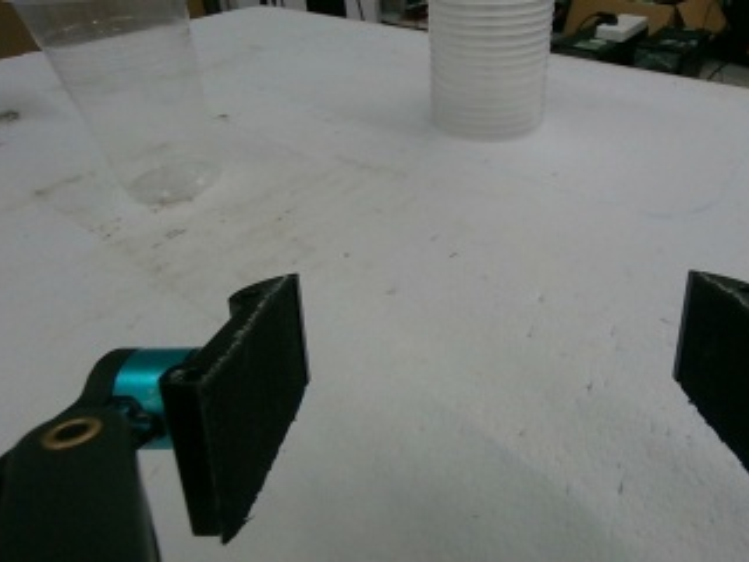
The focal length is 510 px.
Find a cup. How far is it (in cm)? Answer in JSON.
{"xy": [115, 43], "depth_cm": 20.0}
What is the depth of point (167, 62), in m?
0.216
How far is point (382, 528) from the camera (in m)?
0.124
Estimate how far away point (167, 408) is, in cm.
6.4
